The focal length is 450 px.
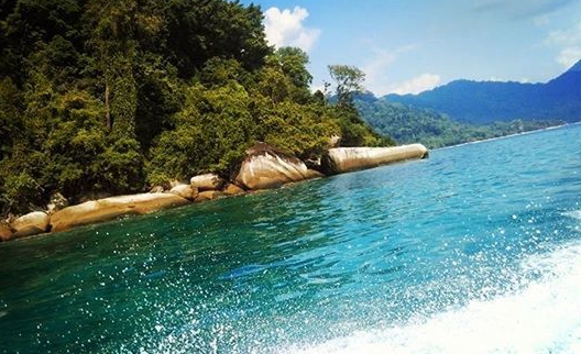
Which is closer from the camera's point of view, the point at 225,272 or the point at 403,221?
the point at 225,272

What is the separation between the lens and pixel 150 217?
25734 mm

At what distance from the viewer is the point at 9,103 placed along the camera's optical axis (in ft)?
108

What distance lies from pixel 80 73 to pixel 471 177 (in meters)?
32.7

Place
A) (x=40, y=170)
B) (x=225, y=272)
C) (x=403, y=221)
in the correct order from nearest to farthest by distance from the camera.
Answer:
(x=225, y=272) < (x=403, y=221) < (x=40, y=170)

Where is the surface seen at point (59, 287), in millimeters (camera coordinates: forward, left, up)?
(11459, 5896, -2831)

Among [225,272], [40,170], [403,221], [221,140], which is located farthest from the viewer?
[221,140]

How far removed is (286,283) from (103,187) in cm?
2780

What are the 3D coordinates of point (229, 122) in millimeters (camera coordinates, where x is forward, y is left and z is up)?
(37918, 5155, 4590)

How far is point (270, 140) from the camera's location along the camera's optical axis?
3991 cm

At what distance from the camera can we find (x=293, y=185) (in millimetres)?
34994

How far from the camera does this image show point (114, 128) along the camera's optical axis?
1378 inches

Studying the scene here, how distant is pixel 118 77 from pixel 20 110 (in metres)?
7.57

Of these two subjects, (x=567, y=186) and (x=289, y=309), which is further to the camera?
(x=567, y=186)

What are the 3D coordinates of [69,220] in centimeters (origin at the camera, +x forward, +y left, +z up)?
(2707, 1330, -263)

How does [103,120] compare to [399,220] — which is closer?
[399,220]

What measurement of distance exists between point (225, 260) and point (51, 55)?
116 feet

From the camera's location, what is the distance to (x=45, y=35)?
40.6 meters

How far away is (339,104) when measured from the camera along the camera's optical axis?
213ft

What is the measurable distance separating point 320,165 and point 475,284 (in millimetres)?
37683

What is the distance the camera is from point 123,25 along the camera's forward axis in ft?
122

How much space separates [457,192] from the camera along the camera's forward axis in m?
16.6

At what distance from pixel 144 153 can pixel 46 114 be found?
24.8 ft
